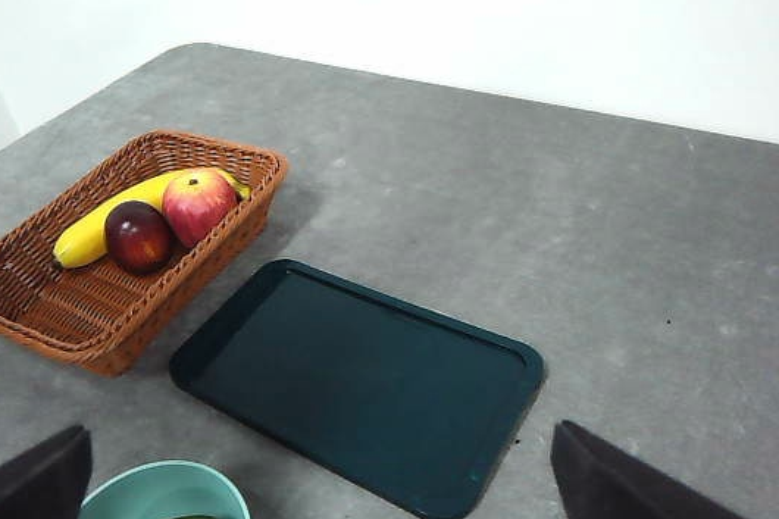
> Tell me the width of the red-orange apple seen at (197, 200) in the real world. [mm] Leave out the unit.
66
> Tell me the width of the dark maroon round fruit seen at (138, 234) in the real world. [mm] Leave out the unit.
65
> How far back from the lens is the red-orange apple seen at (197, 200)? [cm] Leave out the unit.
59.5
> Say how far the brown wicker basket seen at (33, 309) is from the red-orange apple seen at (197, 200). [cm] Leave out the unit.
18.0
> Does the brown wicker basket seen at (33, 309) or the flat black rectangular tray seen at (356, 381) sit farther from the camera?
brown wicker basket
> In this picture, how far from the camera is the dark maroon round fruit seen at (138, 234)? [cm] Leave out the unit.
59.0
